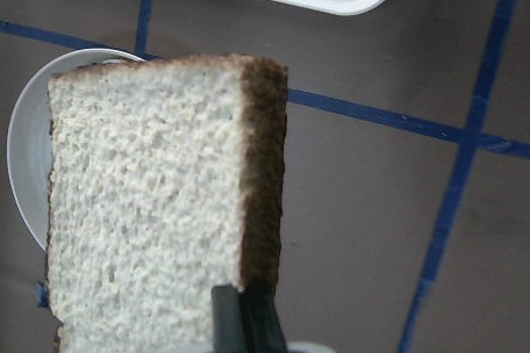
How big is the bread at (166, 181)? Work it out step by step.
True size ~ 9.0 cm
Opposite edges: (164, 351), (168, 61)
Size in pixels = sqrt((168 - 164)**2 + (351 - 61)**2) = 290 px
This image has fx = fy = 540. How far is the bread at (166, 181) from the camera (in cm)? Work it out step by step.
Distance from the camera = focal length * true size / size in pixels = 540 * 9.0 / 290 = 16.8 cm
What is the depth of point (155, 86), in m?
0.17
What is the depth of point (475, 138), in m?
0.34
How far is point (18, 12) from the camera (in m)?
0.47
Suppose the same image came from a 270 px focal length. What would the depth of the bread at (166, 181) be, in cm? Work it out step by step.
Distance from the camera = focal length * true size / size in pixels = 270 * 9.0 / 290 = 8.4 cm
